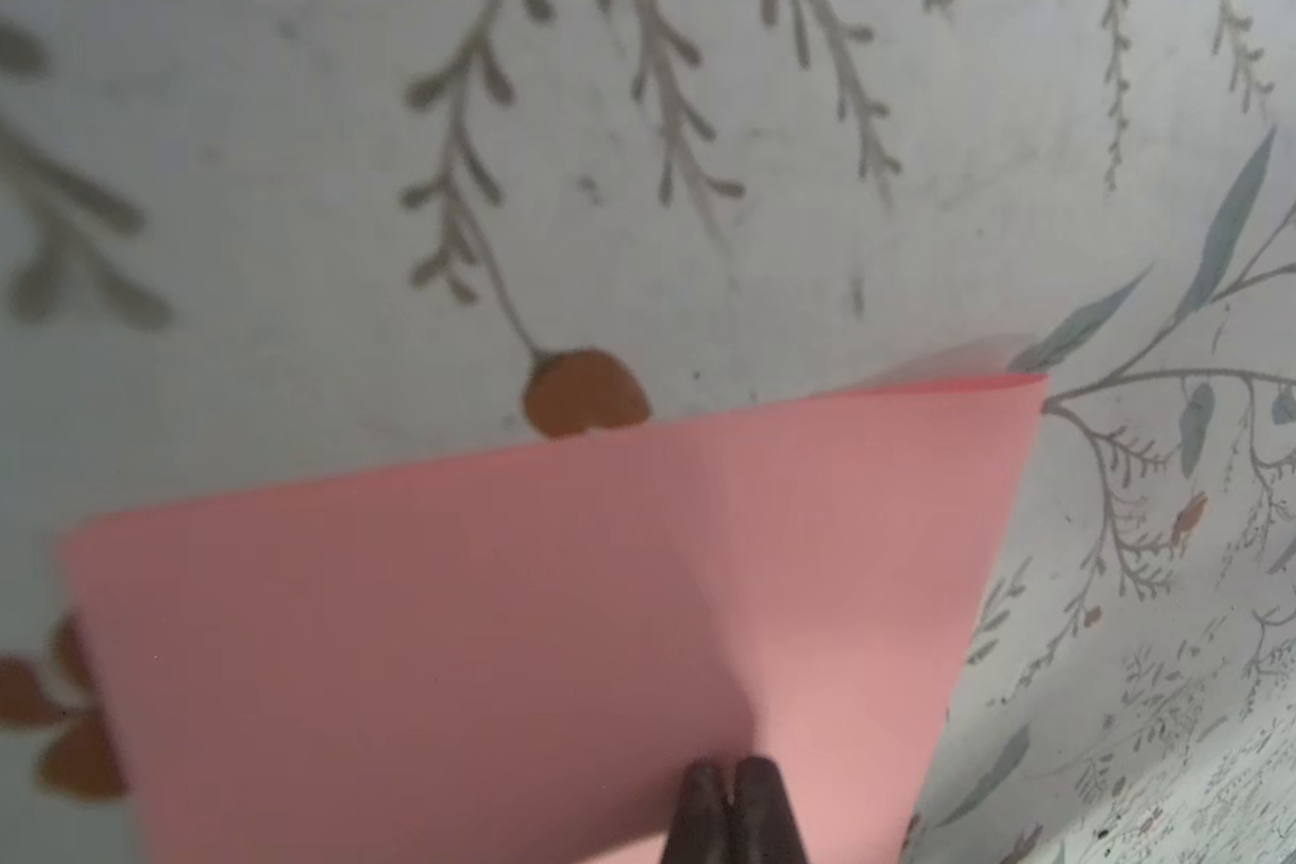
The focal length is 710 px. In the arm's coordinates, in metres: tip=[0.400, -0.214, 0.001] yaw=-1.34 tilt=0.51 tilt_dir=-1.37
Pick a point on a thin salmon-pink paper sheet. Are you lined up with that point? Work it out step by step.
Thin salmon-pink paper sheet: at (427, 668)
Where the gripper would land: (718, 780)
Offset right in the picture ≈ -0.030 m
Offset up in the picture ≈ 0.037 m
Picture right, in the arm's axes = (cos(yaw), sin(yaw)) = (cos(-1.34), sin(-1.34)) = (0.229, -0.973)
Picture up, in the arm's axes = (-sin(yaw), cos(yaw)) = (0.973, 0.229)
Move = offset right × picture right + offset up × picture up = -0.030 × (0.229, -0.973) + 0.037 × (0.973, 0.229) = (0.029, 0.038) m
New position = tip + move = (0.400, -0.214) + (0.029, 0.038) = (0.429, -0.176) m
Distance to move = √(0.029² + 0.038²) = 0.048 m
Lined up (within 0.02 m)? 0.048 ≥ 0.02, so no
